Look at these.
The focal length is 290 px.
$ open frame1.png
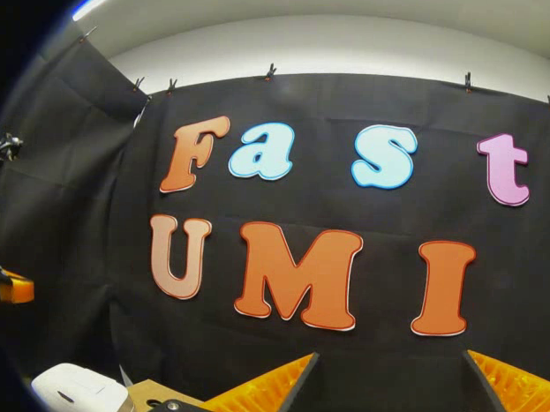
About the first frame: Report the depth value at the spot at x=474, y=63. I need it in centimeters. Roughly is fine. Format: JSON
{"estimate_cm": 119}

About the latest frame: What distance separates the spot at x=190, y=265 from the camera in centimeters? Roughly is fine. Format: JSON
{"estimate_cm": 87}

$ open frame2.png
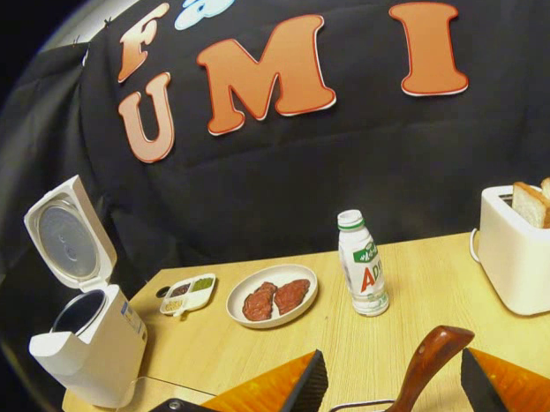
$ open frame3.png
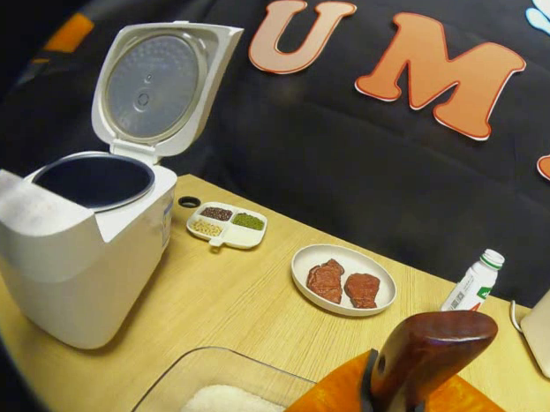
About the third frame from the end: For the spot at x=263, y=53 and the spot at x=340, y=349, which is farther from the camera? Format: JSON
{"estimate": "spot at x=263, y=53"}

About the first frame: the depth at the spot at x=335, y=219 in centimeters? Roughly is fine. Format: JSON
{"estimate_cm": 74}

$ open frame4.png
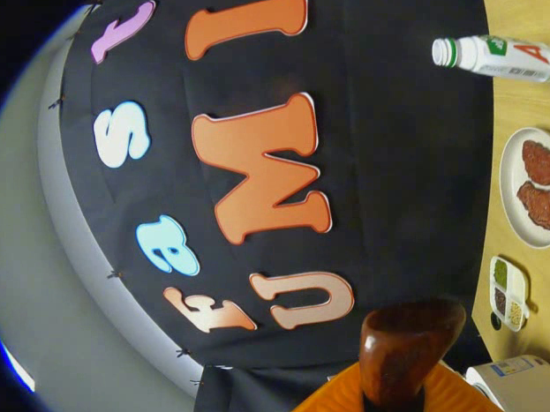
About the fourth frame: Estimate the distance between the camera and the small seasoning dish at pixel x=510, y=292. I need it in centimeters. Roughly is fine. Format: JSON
{"estimate_cm": 41}

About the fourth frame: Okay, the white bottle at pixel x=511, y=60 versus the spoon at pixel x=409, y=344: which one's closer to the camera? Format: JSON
{"estimate": "spoon"}

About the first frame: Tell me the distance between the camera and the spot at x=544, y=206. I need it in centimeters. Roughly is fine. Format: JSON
{"estimate_cm": 54}

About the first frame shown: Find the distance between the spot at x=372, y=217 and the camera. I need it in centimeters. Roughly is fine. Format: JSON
{"estimate_cm": 71}

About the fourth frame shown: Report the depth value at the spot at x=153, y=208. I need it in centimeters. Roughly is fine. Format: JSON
{"estimate_cm": 77}

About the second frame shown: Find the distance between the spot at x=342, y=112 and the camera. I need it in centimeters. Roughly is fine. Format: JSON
{"estimate_cm": 60}

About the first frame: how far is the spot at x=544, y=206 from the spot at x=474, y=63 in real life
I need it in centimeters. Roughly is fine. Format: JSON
{"estimate_cm": 124}

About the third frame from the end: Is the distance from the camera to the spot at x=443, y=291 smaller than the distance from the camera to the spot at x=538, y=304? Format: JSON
{"estimate": false}

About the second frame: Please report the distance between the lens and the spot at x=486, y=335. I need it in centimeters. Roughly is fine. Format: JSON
{"estimate_cm": 27}

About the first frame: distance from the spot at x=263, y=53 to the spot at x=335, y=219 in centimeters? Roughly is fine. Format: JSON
{"estimate_cm": 138}

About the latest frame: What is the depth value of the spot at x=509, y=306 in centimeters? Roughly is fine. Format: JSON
{"estimate_cm": 41}

